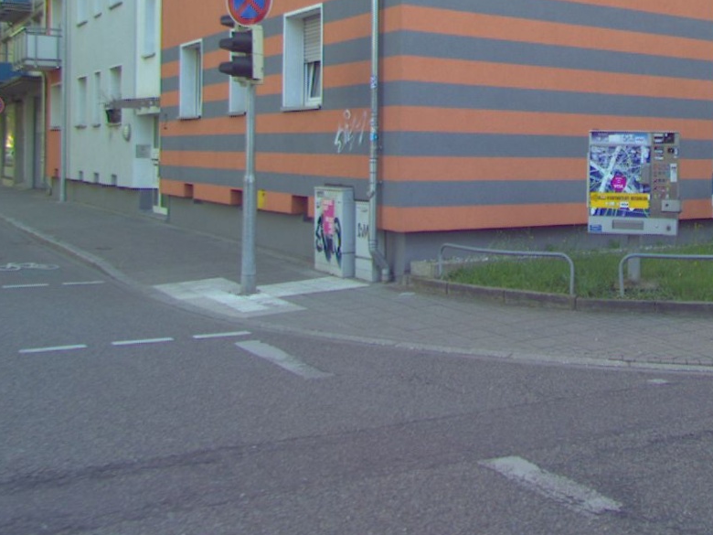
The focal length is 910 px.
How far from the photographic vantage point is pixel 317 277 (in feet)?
36.7

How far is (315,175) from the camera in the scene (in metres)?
12.4

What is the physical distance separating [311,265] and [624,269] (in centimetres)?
447

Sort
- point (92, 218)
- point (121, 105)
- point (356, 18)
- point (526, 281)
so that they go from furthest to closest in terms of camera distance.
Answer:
1. point (121, 105)
2. point (92, 218)
3. point (356, 18)
4. point (526, 281)

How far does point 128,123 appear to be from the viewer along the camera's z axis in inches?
818

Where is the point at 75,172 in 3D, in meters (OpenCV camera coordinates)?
(-7.81, -2.61, 26.24)

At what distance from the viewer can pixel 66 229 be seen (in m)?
17.6

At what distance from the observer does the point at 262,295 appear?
10.1 m

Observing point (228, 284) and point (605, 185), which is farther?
point (228, 284)

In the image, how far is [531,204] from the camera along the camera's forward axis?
11.3 m

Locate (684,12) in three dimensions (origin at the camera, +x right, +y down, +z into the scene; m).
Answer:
(4.65, -3.46, 12.21)

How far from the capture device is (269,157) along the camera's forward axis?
45.3 feet

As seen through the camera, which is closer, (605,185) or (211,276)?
(605,185)

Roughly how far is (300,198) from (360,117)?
2.30 meters

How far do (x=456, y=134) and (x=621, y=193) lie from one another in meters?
2.41

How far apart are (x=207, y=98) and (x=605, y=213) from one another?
9.12 m

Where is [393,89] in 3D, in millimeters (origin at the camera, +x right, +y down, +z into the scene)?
(433, -1996, 10462)

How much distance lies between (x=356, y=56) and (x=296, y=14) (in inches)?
91.3

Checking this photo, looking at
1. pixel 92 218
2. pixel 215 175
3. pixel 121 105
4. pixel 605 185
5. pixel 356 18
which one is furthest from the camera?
pixel 121 105

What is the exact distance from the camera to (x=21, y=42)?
2706 centimetres

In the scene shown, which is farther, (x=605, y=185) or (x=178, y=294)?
(x=178, y=294)

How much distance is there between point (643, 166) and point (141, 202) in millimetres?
14379

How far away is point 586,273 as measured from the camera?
9.27 meters
